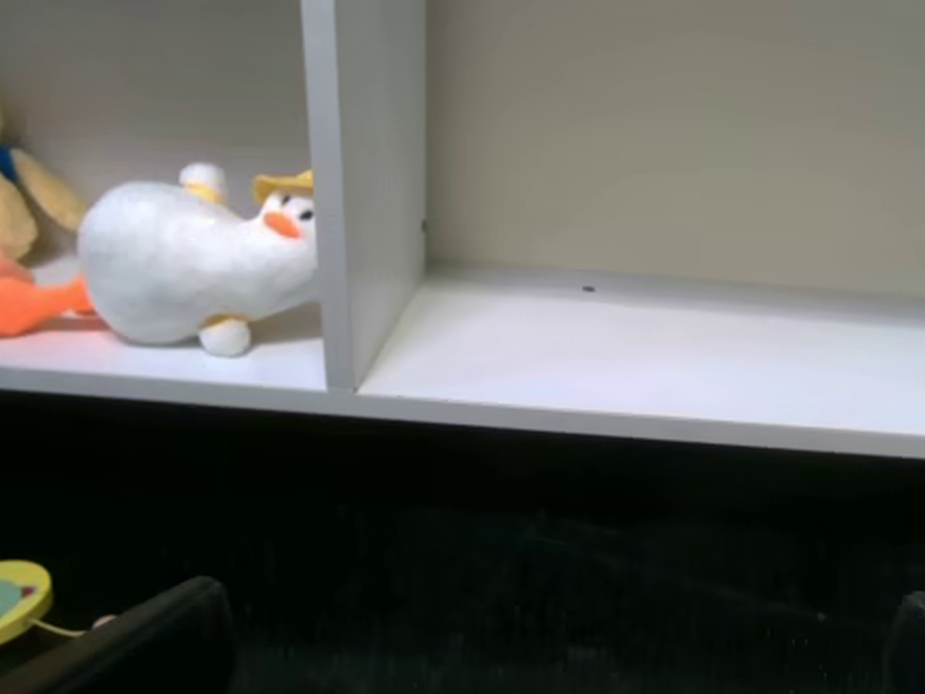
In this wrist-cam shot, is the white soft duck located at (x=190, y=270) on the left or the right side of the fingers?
left
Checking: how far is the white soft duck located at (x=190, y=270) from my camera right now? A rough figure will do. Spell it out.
thirty-five centimetres
